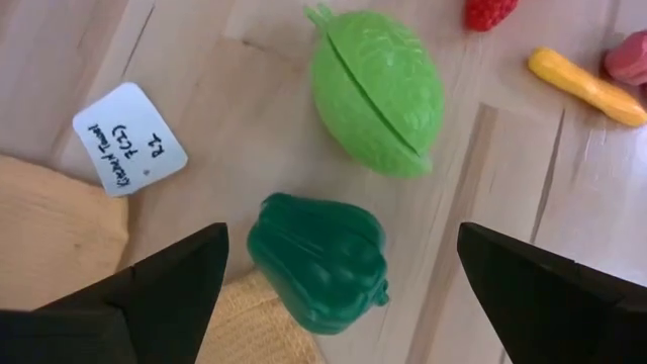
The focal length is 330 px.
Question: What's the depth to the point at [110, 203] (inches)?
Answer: Somewhere near 5.3 in.

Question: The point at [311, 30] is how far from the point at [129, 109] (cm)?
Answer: They're about 9.2 cm apart.

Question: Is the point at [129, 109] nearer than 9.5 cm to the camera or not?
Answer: nope

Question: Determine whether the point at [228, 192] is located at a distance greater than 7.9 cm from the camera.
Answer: yep

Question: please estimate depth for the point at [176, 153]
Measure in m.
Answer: I'd say 0.147 m.

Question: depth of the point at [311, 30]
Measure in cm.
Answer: About 15.9 cm.

